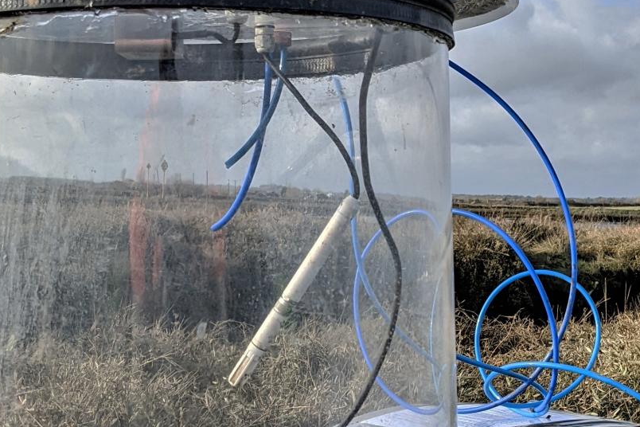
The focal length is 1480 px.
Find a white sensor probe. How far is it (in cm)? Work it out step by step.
Position in the image: (294, 291)
Edges: (233, 384), (354, 196)
Size in the image = sqrt((354 - 233)^2 + (384 - 196)^2) = 224 px
Real size: about 12.0 cm
Distance from the camera = focal length * real size / size in the image = 1480 * 12.0 / 224 = 79.3 cm
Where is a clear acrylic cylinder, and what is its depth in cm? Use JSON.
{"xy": [187, 345], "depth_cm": 81.3}
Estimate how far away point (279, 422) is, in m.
0.836
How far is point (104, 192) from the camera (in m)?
0.762
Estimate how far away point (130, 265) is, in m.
0.785
